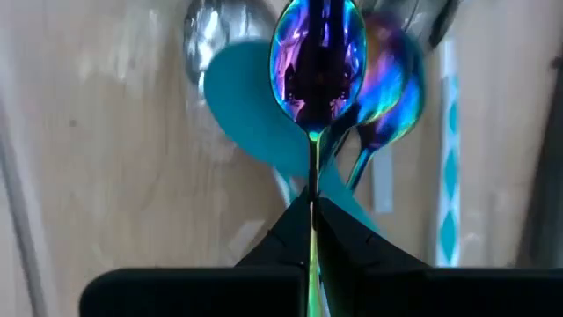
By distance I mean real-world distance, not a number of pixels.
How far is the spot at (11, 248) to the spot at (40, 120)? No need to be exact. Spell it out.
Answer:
Six centimetres.
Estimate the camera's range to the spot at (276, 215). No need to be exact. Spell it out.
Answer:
Fourteen centimetres.
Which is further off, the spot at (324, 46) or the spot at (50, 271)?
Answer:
The spot at (50, 271).
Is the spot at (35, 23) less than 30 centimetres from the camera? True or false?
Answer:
True.
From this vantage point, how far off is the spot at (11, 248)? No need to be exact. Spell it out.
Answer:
Thirteen centimetres.
